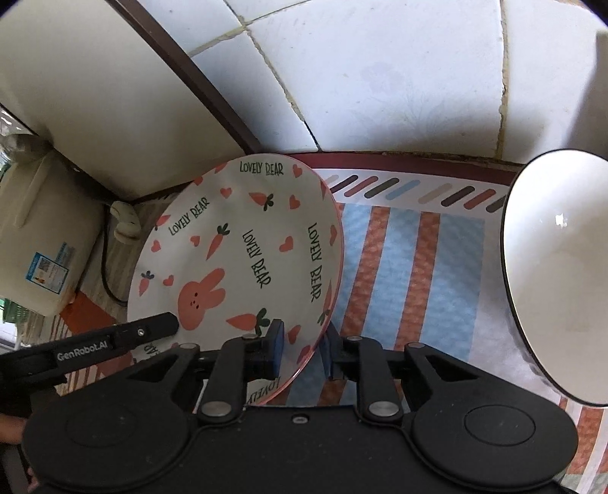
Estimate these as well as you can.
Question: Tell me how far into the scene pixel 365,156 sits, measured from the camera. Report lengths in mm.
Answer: 204 mm.

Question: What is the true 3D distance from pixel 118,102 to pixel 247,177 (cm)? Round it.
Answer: Approximately 14 cm.

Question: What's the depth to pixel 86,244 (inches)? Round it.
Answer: Roughly 14 in from the viewpoint.

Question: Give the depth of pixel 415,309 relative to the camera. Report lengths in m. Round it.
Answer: Depth: 0.15 m.

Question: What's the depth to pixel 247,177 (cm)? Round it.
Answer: 22 cm from the camera.

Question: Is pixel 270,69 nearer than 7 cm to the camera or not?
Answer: no

